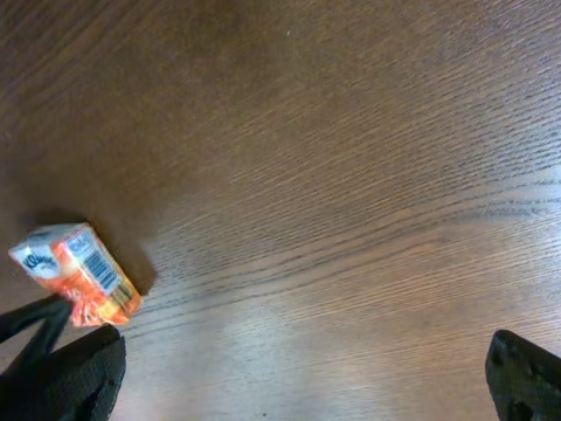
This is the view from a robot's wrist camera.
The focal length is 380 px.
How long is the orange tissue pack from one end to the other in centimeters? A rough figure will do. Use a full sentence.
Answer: The true length of the orange tissue pack, not its pixel size, is 9 cm.
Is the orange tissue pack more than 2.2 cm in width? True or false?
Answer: True
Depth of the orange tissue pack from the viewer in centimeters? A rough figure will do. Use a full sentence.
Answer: The orange tissue pack lies at roughly 24 cm from the camera.
